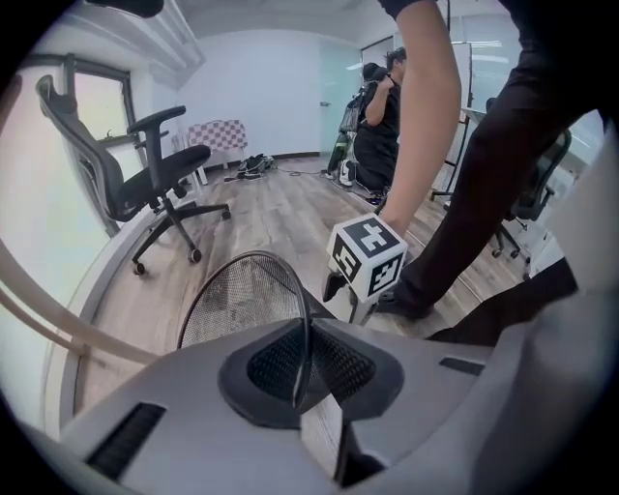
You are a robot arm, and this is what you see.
<question>Straight-line distance, the spot at pixel (x=202, y=186) to the spot at pixel (x=377, y=197) in centimetres? Round it.</question>
<answer>~205 centimeters.</answer>
<question>How far does the spot at pixel (x=202, y=186) lie from the point of view of this shot in centimetres? Round it.</question>
<answer>~160 centimeters.</answer>
<question>What's the straight distance from the spot at pixel (x=297, y=258) over to the spot at pixel (x=265, y=197) in centimetres? Round it.</question>
<answer>~74 centimeters.</answer>
<question>Estimate the extra distance from the camera to the spot at pixel (x=394, y=144) compared with the spot at pixel (x=262, y=333). (in centimetres) Round it.</question>
<answer>~83 centimeters.</answer>
<question>Next: the spot at pixel (x=377, y=197) or the spot at pixel (x=291, y=131), which is closer to the camera?</question>
<answer>The spot at pixel (x=377, y=197).</answer>
<question>Estimate the camera's range to the spot at pixel (x=265, y=197). (in centimetres) Round it.</question>
<answer>~112 centimeters.</answer>
